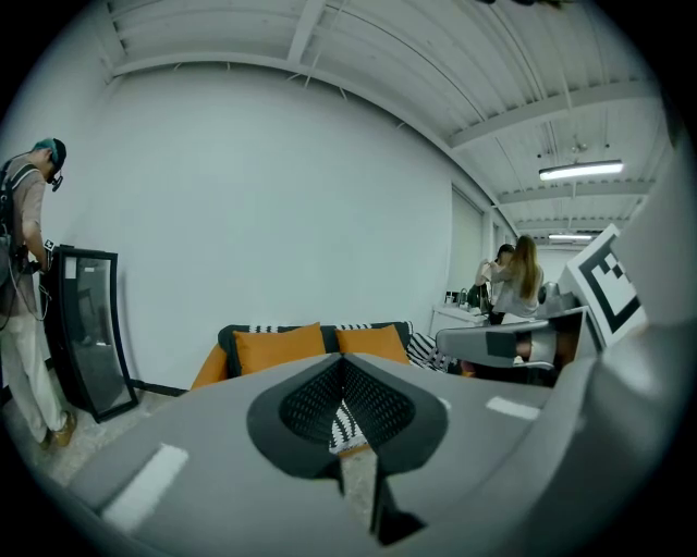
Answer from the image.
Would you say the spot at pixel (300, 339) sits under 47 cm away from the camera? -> No.
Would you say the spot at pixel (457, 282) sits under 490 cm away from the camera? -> Yes.
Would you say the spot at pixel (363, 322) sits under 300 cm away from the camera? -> Yes.
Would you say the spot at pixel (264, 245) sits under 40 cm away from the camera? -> No.
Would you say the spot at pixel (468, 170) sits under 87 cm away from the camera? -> No.
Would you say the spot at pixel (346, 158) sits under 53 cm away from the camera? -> No.
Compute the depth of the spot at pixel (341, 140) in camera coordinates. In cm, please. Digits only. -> 115.0
